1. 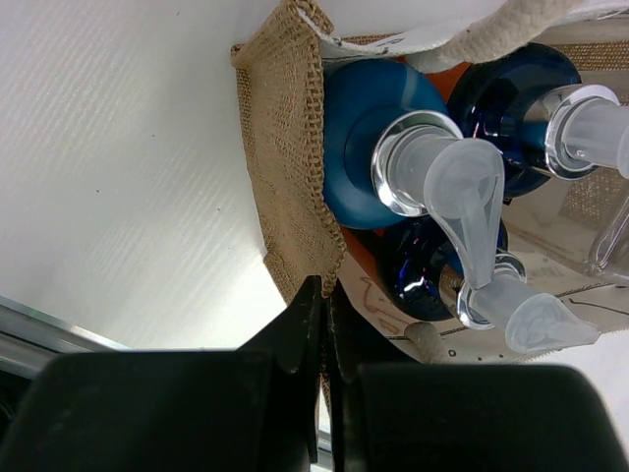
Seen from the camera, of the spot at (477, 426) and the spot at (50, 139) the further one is the spot at (50, 139).
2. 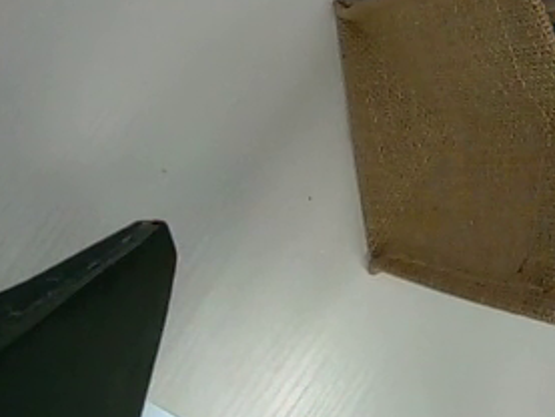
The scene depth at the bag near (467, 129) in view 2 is 30 cm.
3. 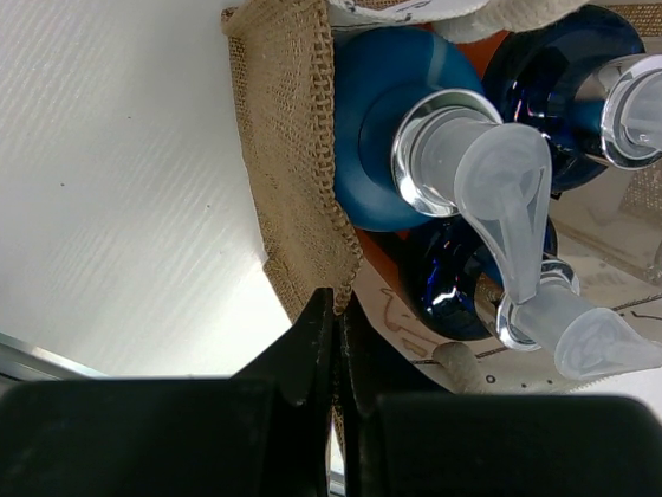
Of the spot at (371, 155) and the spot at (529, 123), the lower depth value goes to the spot at (371, 155).
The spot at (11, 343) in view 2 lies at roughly 10 cm from the camera.
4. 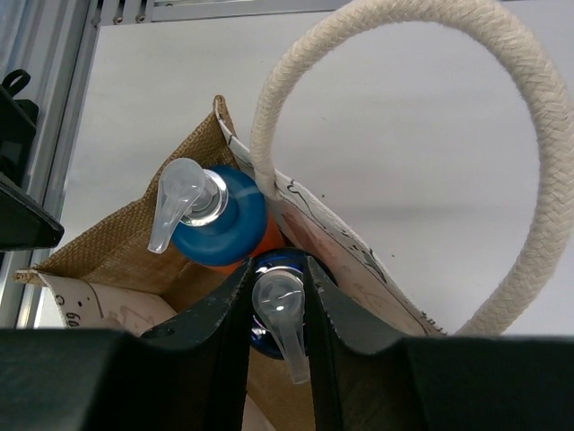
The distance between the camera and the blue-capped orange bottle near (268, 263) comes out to 15 cm.
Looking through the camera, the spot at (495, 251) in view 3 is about 9 cm away.
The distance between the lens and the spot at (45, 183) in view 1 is 23 cm.
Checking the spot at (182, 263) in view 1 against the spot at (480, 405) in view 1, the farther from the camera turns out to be the spot at (182, 263) in view 1.
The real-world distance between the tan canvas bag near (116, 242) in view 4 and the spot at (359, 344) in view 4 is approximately 16 cm.
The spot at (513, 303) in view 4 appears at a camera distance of 11 cm.
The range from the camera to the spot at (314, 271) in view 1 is 14 cm.
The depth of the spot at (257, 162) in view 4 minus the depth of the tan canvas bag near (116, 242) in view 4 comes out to -3 cm.
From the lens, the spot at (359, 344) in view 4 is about 7 cm away.
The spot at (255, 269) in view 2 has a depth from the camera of 39 cm.
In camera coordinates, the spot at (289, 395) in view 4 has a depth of 28 cm.
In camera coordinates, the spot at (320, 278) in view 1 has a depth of 13 cm.
